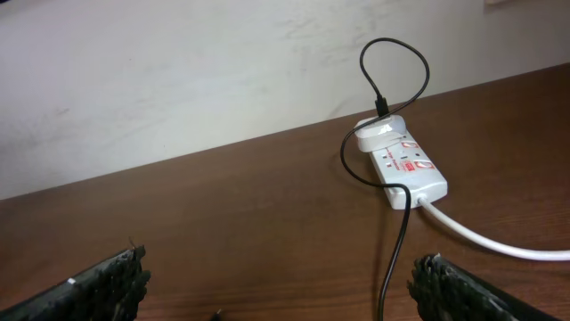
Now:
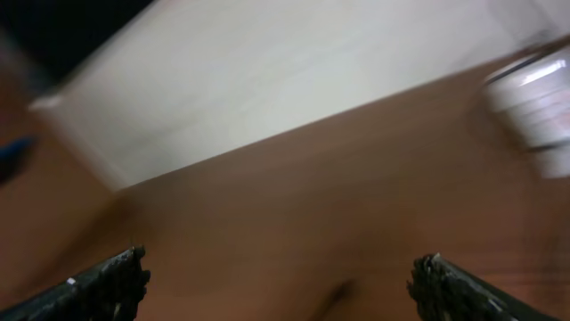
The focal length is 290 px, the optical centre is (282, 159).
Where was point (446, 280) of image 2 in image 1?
on the gripper
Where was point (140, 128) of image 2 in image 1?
out of view
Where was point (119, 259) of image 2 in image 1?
on the gripper
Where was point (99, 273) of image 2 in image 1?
on the gripper
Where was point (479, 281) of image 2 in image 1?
on the gripper
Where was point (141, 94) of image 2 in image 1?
out of view
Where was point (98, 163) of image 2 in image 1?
out of view
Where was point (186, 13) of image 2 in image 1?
[60, 19]
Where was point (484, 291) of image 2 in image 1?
on the gripper
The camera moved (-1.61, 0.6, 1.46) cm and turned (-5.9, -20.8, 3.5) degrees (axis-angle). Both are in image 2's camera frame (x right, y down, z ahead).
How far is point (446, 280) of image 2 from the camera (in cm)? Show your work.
Match in image 1: it moves with the camera, so can't triangulate
Estimated depth ≈ 7.9 cm
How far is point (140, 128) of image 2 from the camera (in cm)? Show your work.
Match in image 1: out of view, so can't triangulate
Estimated depth ≈ 87.9 cm
